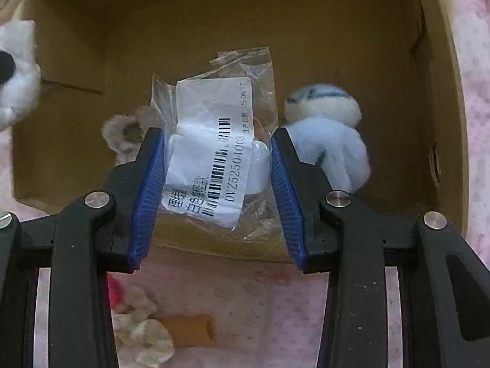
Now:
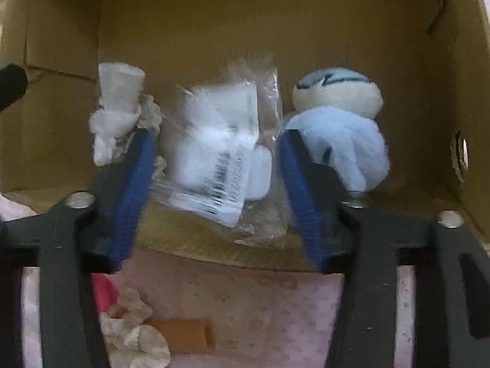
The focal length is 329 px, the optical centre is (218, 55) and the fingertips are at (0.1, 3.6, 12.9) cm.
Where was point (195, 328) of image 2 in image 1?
[198, 323]
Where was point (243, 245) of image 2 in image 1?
[240, 242]
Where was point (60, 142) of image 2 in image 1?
[71, 152]
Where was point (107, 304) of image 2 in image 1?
[115, 302]
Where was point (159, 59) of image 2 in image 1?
[164, 74]
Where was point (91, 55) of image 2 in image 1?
[99, 69]
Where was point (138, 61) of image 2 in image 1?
[145, 75]
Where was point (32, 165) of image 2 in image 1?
[45, 173]
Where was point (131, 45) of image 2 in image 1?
[137, 61]
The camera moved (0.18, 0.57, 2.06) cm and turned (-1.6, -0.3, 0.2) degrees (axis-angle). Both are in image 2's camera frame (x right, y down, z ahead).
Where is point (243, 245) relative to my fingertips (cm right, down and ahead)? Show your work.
Match in image 1: (240, 242)
Lens distortion: too large to triangulate
Estimated depth ≈ 12.1 cm
Right of the camera ≈ 1.0 cm
Down from the camera ≈ 7.9 cm
Offset = (right, down, depth) − fingertips = (1.0, 7.9, 12.1) − (0.1, 3.6, 12.9) = (0.9, 4.3, -0.8) cm
Would the fingertips close on that exact spot? no
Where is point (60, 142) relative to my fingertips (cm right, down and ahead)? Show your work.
Match in image 1: (71, 152)
Lens distortion: significant, but it mostly cancels in the depth
Corrected for the turn = (71, 152) rotated by (1.6, 0.3, -0.2) degrees = (75, 142)
Disparity in x = 75 − 60 = 15 px
Pixels from centre = 75 − 218 = -143 px
Depth = (focal length × move right − pixels from centre × move ahead) ÷ disparity = (329 × 0.18 − (-143) × 2.06) ÷ 15 = (59.22 − (-294.58)) ÷ 15 = 353.8 ÷ 15 = 23.6 cm
Right of the camera ≈ -12.7 cm
Down from the camera ≈ 7.0 cm
Offset = (right, down, depth) − fingertips = (-12.7, 7.0, 23.6) − (0.1, 3.6, 12.9) = (-12.8, 3.4, 10.7) cm
Would the fingertips close on that exact spot? no
